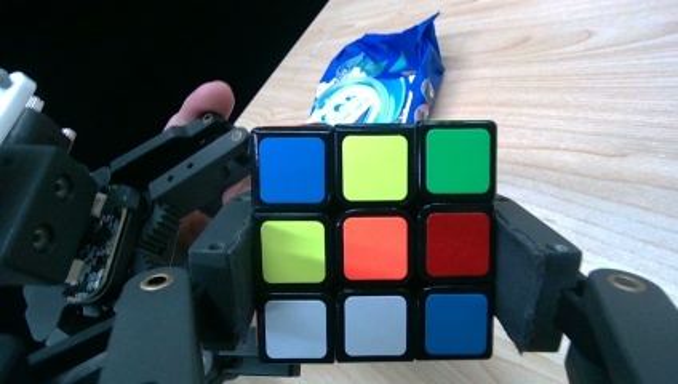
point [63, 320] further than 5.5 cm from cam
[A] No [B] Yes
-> [B] Yes
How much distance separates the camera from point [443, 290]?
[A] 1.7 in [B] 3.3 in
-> [B] 3.3 in
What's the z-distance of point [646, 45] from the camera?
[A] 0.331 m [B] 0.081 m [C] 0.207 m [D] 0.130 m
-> [C] 0.207 m
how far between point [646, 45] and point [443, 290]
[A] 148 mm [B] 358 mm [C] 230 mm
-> [C] 230 mm
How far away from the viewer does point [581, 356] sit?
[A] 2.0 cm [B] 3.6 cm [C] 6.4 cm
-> [C] 6.4 cm
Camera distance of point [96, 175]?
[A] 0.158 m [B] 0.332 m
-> [A] 0.158 m
